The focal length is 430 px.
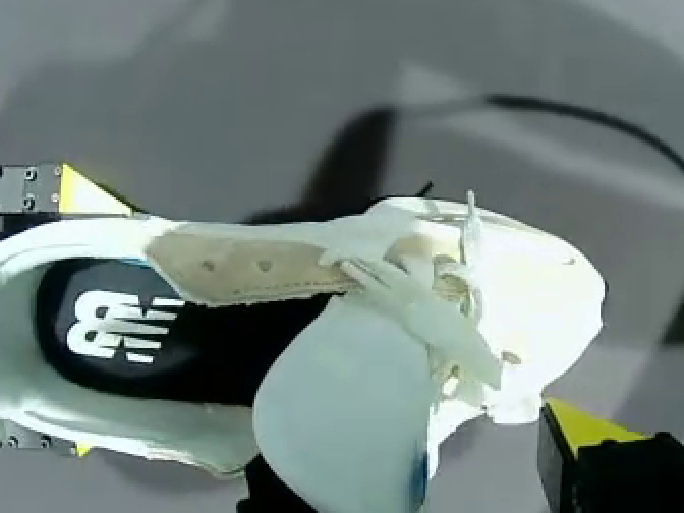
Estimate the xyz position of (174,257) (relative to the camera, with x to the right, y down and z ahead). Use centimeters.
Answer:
(-6.3, 0.1, 15.3)

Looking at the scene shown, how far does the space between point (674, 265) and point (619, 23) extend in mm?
186

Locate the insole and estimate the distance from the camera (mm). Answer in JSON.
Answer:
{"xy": [149, 336], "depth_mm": 173}

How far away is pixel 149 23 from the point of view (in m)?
0.199

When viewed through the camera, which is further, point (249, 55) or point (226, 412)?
point (249, 55)

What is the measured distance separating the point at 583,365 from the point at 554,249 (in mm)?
119

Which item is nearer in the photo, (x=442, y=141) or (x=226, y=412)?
(x=226, y=412)

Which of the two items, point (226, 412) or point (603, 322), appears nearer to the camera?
point (226, 412)

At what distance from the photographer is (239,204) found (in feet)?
0.694

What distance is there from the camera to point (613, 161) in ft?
0.758

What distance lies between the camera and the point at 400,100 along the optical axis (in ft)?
0.708

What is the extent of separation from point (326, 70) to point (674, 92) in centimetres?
25.4

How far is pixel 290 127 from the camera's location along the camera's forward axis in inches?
8.32

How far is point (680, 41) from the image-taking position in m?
0.232

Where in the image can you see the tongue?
[338, 440]

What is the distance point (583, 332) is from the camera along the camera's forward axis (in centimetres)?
17.4

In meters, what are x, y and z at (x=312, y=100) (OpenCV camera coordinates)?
(-0.018, -0.078, 0.211)

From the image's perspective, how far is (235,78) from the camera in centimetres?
20.6

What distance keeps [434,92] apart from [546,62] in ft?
0.257
